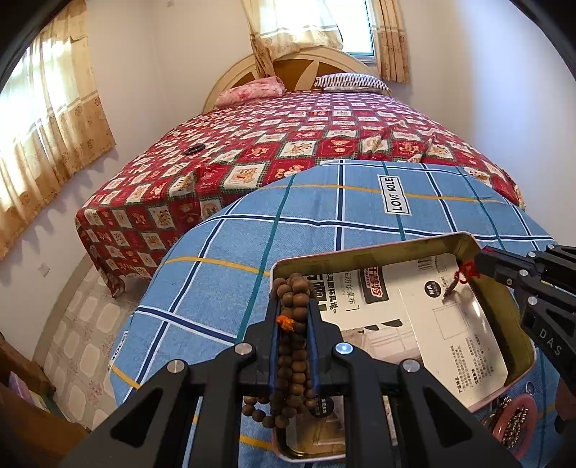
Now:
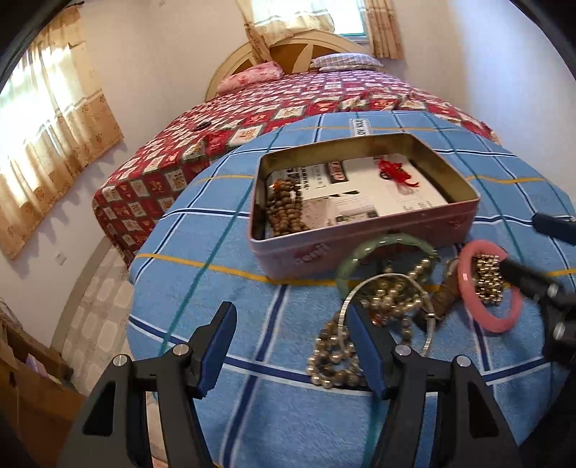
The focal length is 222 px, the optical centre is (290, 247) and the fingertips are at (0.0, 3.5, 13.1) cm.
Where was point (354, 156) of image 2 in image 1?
[397, 259]
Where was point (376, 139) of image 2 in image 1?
[429, 243]
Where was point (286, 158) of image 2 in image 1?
[311, 262]
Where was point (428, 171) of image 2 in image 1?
[479, 285]
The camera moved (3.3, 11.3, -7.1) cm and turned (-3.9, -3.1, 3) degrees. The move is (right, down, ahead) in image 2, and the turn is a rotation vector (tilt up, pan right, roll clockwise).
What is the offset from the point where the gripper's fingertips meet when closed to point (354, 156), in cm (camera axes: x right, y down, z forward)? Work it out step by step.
Match in image 1: (397, 259)
Lens distortion: too large to triangulate
Estimated depth ≈ 26.4 cm
Right of the camera ≈ 8.4 cm
Down from the camera ≈ -12.0 cm
Offset = (right, down, depth) − fingertips = (8.4, -12.0, 26.4) − (0.0, 3.5, 13.1) = (8.4, -15.5, 13.3) cm
Is that point where the fingertips would close? no
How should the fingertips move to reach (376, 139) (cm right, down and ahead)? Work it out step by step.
Match in image 1: (429, 243)
Lens distortion: too large to triangulate
Estimated depth ≈ 24.4 cm
Right of the camera ≈ 11.0 cm
Down from the camera ≈ -13.8 cm
Offset = (right, down, depth) − fingertips = (11.0, -13.8, 24.4) − (0.0, 3.5, 13.1) = (11.0, -17.3, 11.3) cm
Is that point where the fingertips would close? no
